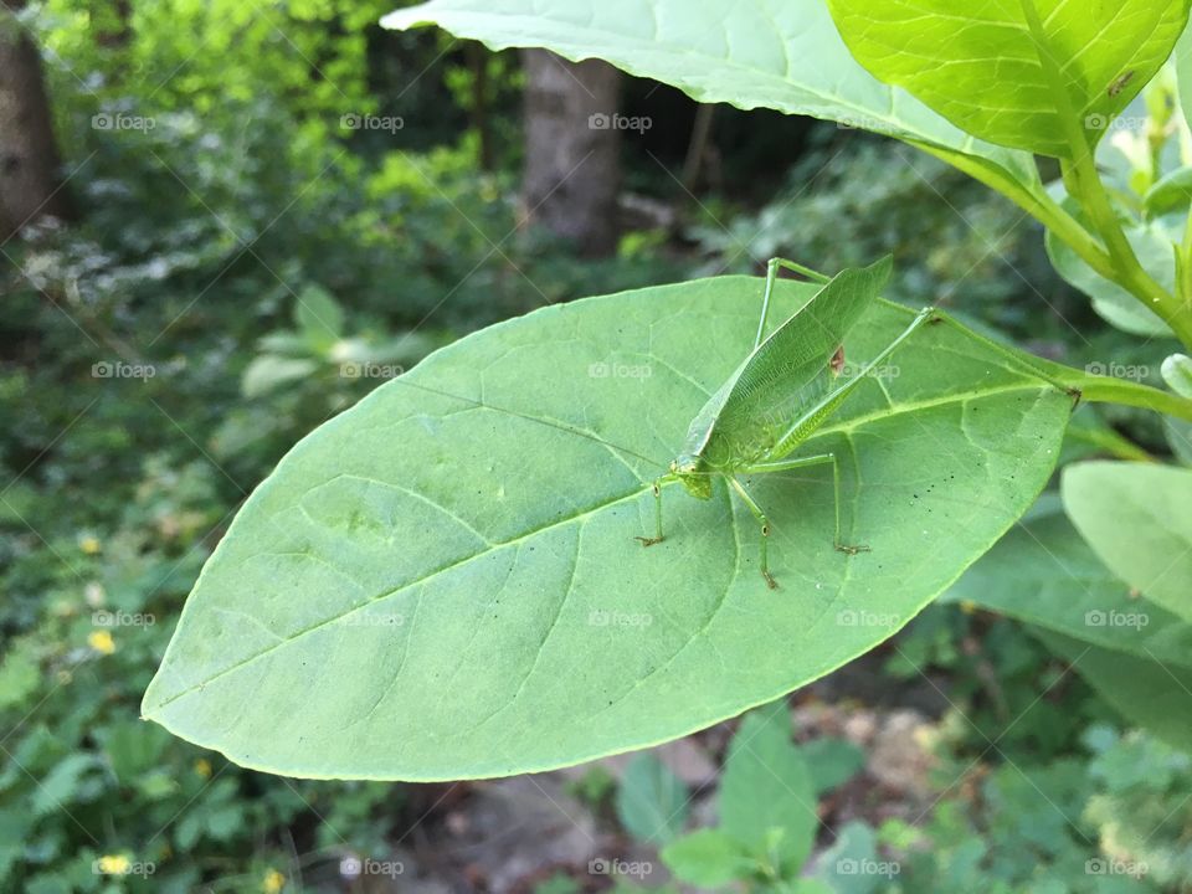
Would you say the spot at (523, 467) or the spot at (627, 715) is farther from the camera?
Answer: the spot at (523, 467)
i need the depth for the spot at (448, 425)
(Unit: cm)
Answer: 17.8 centimeters
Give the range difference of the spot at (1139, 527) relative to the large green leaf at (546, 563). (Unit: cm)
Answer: 4.7 centimeters
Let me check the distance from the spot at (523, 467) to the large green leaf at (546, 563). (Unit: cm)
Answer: 1.6 centimeters
